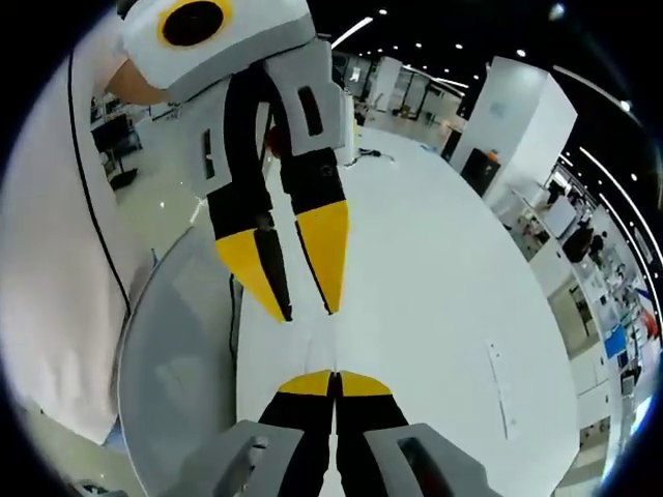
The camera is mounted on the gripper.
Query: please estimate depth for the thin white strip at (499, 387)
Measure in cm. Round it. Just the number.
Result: 36
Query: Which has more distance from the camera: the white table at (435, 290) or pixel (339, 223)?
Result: white table at (435, 290)
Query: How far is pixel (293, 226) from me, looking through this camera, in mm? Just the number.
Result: 558
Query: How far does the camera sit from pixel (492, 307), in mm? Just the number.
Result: 527
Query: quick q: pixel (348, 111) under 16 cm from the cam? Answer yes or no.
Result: Yes
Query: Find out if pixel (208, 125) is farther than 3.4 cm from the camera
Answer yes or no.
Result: Yes
